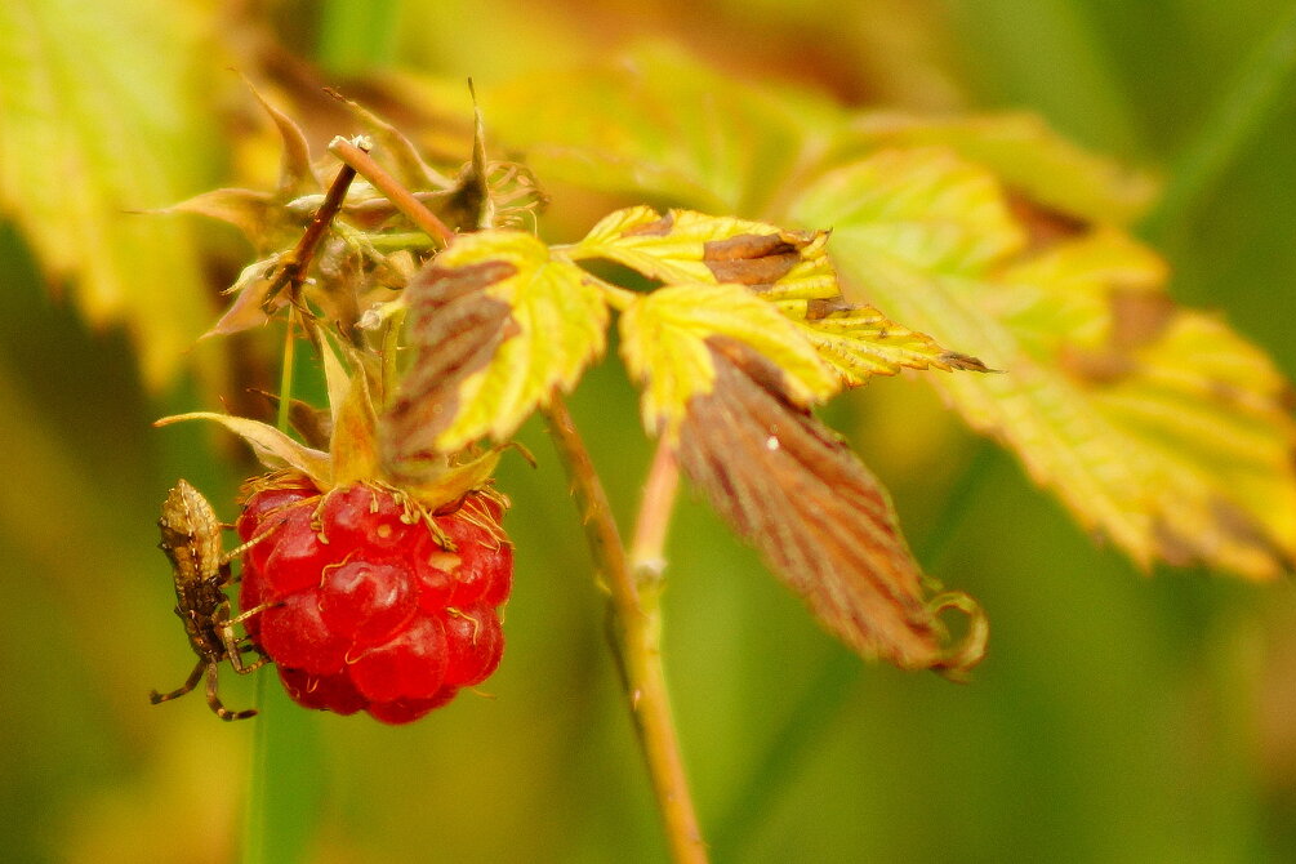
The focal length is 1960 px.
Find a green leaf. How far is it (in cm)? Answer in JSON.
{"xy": [1091, 372], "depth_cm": 13.5}
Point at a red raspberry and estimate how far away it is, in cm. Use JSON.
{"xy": [373, 596], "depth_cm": 9.4}
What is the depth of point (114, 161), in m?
0.139
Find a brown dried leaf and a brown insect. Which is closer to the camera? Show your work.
Brown dried leaf: pixel (813, 513), depth ~ 8.5 cm
Brown insect: pixel (203, 595), depth ~ 10.6 cm
Depths: 8.5 < 10.6
Closer: brown dried leaf
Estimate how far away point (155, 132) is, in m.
0.141
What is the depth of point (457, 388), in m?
0.084
